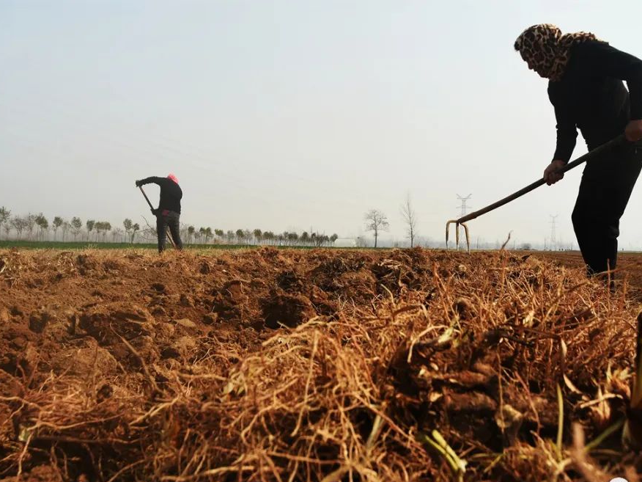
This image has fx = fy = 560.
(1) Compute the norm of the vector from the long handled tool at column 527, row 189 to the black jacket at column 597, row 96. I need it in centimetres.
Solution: 67.8 centimetres
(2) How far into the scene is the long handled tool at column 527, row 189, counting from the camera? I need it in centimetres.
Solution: 320.4 centimetres
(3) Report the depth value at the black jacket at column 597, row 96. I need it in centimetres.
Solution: 321.4 centimetres
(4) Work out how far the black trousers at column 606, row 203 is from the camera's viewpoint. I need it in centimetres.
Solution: 317.2 centimetres
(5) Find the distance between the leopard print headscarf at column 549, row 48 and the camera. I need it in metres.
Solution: 3.247 metres
